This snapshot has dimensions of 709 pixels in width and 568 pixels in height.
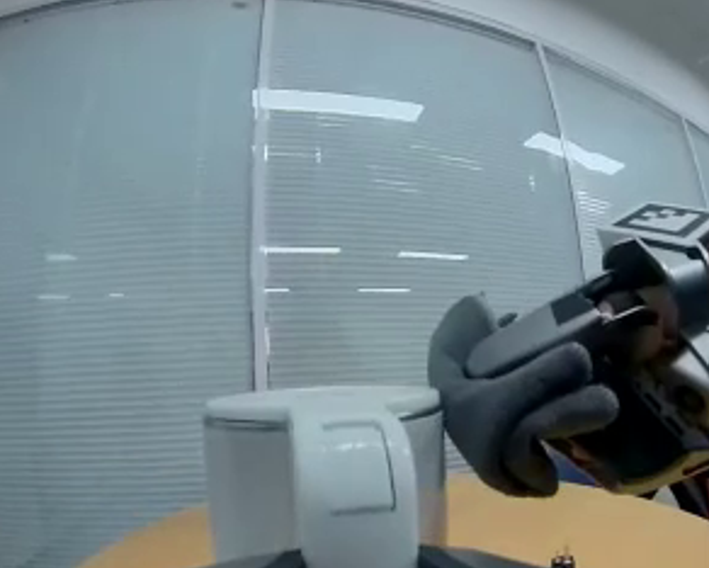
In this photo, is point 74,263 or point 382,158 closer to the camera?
point 74,263

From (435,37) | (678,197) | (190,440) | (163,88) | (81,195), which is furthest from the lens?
(678,197)

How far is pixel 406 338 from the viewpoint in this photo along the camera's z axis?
1005mm

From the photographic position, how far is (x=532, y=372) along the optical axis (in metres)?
0.153

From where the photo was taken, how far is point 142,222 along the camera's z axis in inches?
36.95

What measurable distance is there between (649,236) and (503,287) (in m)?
0.978

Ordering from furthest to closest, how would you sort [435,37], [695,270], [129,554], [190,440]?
[435,37] > [190,440] > [129,554] > [695,270]

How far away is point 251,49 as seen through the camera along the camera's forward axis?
1148mm

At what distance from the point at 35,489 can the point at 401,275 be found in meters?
1.174

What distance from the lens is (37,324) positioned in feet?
2.650

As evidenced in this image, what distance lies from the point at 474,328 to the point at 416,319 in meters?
0.808

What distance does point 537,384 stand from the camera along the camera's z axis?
0.488 feet

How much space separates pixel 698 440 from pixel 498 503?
581 mm

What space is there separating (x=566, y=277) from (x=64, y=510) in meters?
1.694

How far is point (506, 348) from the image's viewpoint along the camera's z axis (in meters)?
0.187

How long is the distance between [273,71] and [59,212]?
75.6 centimetres

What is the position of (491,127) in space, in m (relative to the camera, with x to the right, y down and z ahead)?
(0.476, -0.574, 1.266)

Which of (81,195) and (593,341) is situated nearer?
(593,341)

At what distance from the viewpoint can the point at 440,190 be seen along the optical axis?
3.765 feet

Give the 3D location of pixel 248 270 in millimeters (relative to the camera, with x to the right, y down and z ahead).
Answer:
(-276, -40, 962)

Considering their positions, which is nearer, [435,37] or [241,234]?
[241,234]

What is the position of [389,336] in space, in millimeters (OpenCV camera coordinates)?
(97, 141, 997)

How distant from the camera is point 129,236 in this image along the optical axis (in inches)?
36.27
